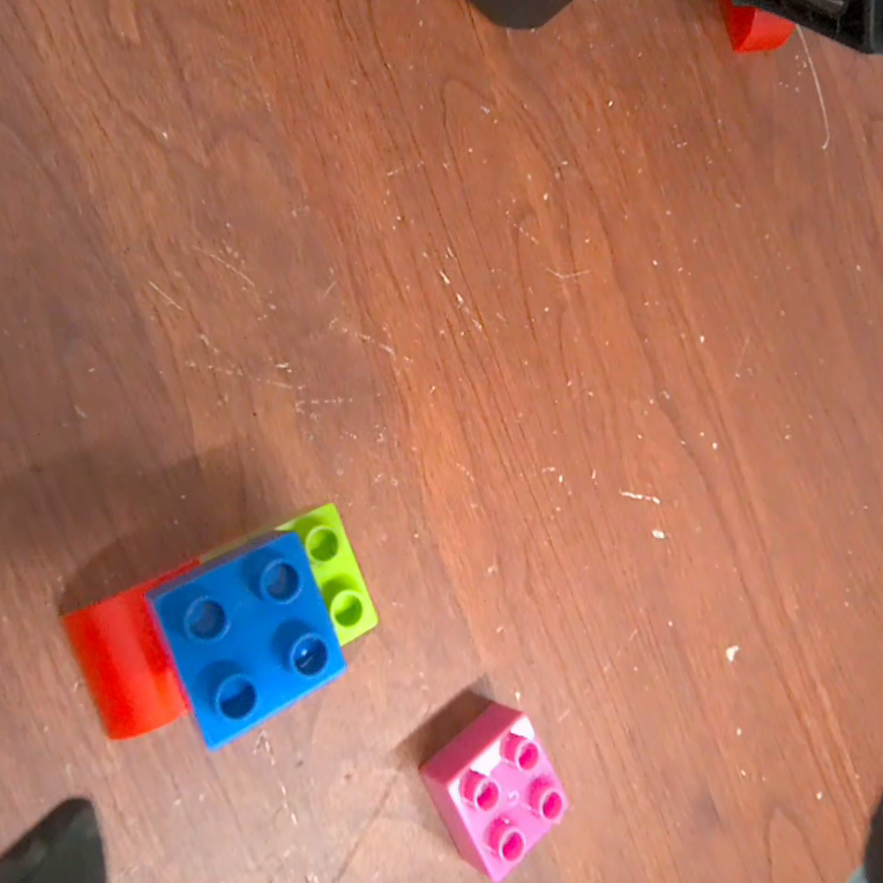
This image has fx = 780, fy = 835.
Camera-to-pink brick @ 498,790 range?
(A) 224mm (B) 531mm (C) 345mm (D) 817mm
Answer:
A
Tell me the width of the pink brick @ 498,790 in the real world.
(A) 38mm (B) 18mm
Answer:
A
If I drew a straight line from the blue brick @ 248,638 to the pink brick @ 498,790, how long would it be?
(A) 49mm (B) 208mm (C) 102mm
Answer:
C
